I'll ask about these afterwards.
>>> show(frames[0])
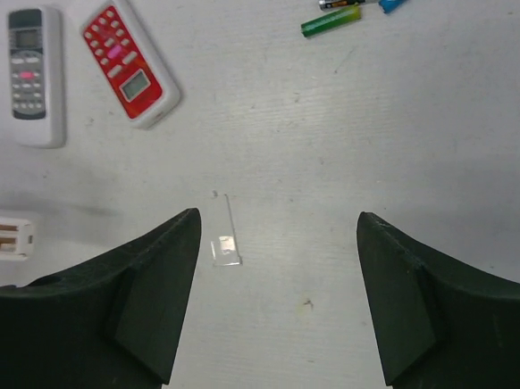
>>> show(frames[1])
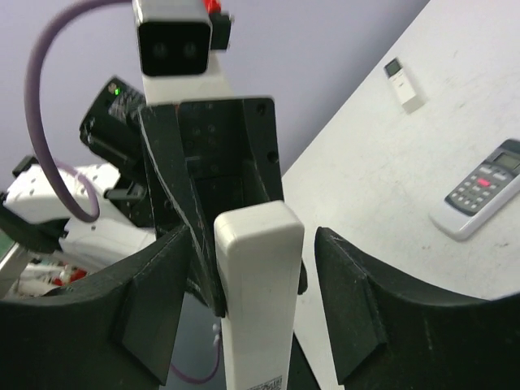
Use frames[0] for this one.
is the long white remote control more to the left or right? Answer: Left.
